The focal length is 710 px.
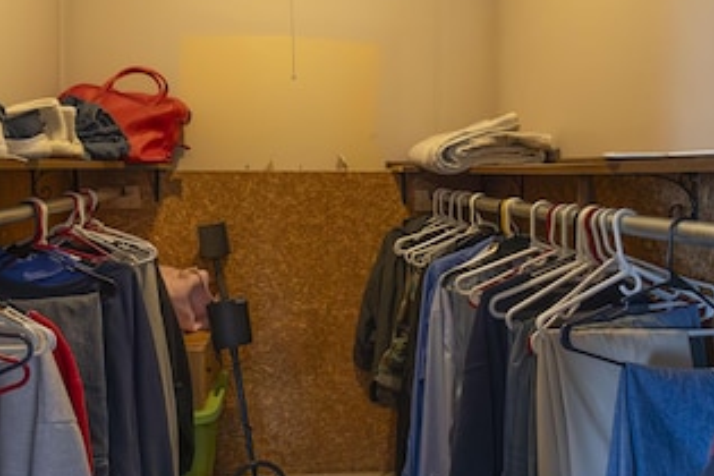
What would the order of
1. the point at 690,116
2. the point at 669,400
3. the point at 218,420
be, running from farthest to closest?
the point at 218,420 → the point at 690,116 → the point at 669,400

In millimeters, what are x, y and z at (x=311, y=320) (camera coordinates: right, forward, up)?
(-181, 2782, -316)

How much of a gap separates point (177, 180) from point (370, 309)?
2.91 feet

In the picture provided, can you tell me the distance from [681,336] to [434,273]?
0.73 m

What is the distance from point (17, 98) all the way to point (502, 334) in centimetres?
173

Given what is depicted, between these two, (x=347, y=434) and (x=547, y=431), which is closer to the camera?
(x=547, y=431)

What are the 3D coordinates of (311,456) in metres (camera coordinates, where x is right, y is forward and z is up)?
(-0.18, 2.81, -0.84)

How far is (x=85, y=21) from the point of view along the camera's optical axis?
2654mm

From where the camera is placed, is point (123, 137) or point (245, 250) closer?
point (123, 137)

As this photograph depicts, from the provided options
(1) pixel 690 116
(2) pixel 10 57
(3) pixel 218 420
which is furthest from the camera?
(3) pixel 218 420

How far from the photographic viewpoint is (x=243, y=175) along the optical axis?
106 inches

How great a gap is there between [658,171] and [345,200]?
1650mm

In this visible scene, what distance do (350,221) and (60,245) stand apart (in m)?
1.21

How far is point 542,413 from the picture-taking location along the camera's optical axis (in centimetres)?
119

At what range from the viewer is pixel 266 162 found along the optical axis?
2.78m

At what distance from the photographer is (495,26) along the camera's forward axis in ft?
9.42

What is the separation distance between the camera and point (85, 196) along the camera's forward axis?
2.03 metres

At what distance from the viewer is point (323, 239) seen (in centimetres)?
276

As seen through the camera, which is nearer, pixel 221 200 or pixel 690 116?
pixel 690 116

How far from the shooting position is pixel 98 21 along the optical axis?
8.72ft

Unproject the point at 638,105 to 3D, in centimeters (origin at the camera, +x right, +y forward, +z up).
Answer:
(69, 179, 33)

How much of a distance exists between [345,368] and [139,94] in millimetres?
1307

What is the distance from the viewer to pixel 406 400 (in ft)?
6.62
